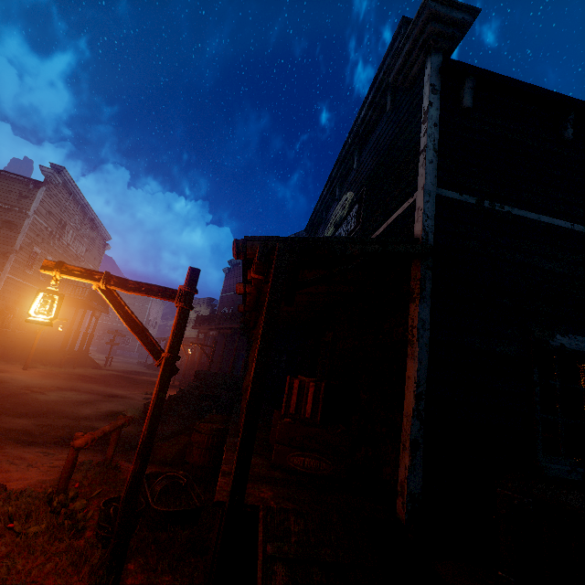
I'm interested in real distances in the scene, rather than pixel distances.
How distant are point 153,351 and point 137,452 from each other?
1095 mm

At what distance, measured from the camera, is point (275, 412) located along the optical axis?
5188 millimetres

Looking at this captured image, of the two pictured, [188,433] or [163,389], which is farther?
[188,433]

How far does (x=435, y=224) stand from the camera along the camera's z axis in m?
3.95

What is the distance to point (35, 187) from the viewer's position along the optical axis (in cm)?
1845

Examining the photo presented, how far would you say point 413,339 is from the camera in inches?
139

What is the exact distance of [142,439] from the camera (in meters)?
3.22

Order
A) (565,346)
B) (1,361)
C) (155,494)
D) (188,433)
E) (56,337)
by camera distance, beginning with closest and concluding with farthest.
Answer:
(565,346), (155,494), (188,433), (1,361), (56,337)

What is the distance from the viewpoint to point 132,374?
24.0m

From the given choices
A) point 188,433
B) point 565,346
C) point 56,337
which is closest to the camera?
point 565,346

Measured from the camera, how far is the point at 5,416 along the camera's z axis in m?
7.60

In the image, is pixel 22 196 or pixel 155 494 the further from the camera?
pixel 22 196

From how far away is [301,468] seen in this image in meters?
3.96

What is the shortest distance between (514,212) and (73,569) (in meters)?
6.81

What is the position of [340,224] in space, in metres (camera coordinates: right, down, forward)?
(1.42, -2.02, 8.67)

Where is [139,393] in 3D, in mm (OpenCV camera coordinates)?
(-7782, 5134, 14867)

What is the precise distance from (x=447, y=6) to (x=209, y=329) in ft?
79.9

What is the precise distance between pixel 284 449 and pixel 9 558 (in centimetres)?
305

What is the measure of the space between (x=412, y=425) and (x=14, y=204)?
24.5 m

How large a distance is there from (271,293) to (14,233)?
22.2m

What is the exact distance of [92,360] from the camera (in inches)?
945

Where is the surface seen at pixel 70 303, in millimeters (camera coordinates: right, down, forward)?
(-17536, 832, 23141)
